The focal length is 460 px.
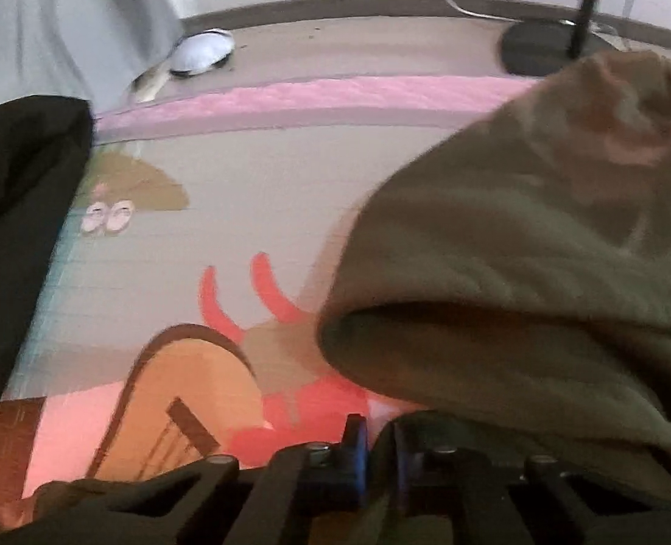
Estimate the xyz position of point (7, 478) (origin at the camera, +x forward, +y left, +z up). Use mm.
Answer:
(157, 158, -90)

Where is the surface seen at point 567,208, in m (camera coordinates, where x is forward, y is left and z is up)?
(0.175, -0.096, 0.029)

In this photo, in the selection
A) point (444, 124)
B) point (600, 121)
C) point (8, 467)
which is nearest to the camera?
point (8, 467)

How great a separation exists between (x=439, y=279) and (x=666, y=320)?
91mm

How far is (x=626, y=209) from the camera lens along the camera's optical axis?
169 mm

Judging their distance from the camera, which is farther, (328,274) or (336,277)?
(328,274)

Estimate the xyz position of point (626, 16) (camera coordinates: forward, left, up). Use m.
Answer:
(0.882, -0.727, 0.699)

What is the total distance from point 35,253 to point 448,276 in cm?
20.5

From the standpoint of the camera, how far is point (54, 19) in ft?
2.16

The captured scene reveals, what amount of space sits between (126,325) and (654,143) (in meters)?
0.27

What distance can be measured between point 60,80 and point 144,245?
79.3 centimetres

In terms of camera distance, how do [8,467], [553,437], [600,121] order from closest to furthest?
1. [553,437]
2. [8,467]
3. [600,121]

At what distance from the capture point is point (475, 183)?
0.611 feet

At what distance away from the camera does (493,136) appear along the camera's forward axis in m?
0.20

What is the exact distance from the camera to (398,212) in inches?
7.35

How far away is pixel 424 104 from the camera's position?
0.25 m

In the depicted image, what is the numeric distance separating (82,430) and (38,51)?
83.0 centimetres

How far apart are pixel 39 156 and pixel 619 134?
319mm

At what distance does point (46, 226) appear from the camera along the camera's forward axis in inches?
8.44

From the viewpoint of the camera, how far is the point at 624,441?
0.407ft

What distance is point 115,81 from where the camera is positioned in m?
0.89

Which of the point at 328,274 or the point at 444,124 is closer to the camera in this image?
the point at 328,274
